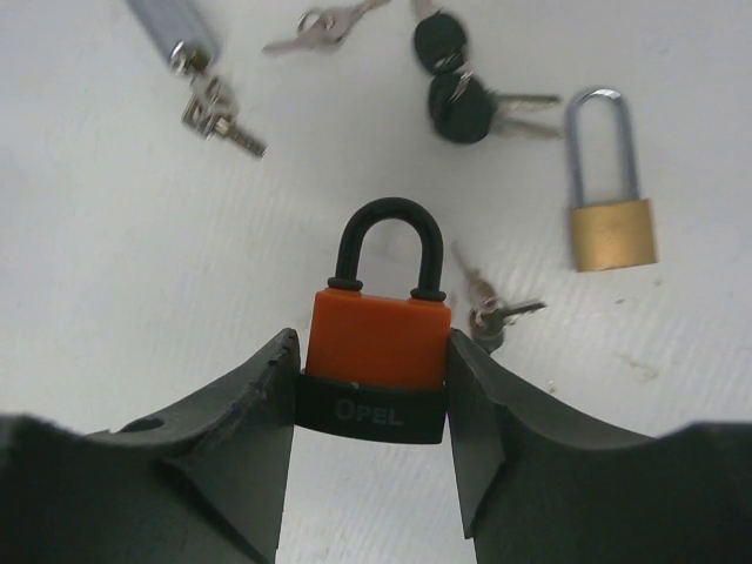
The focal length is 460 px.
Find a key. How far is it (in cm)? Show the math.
Pixel: (440, 38)
Endpoints: (413, 37), (466, 36)
Size in pixels = √((466 - 413)² + (37 - 36)²) = 53 px
Real size ≈ 2.1 cm
Distance from the camera = focal length · real size / size in pixels = 460 · 2.1 / 53 = 18.2 cm
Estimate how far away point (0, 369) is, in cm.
23.1
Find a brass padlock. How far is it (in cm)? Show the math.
Pixel: (612, 234)
Endpoints: (595, 90), (616, 267)
Size in pixels = √((616 - 595)² + (267 - 90)²) = 178 px
Real size ≈ 7.3 cm
Distance from the camera = focal length · real size / size in pixels = 460 · 7.3 / 178 = 18.9 cm
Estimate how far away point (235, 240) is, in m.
0.210
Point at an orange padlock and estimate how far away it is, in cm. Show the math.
Pixel: (371, 381)
Endpoints: (367, 438), (393, 197)
Size in pixels = √((393 - 367)² + (438 - 197)²) = 242 px
Real size ≈ 7.2 cm
Distance from the camera = focal length · real size / size in pixels = 460 · 7.2 / 242 = 13.7 cm
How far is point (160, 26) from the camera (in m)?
0.182
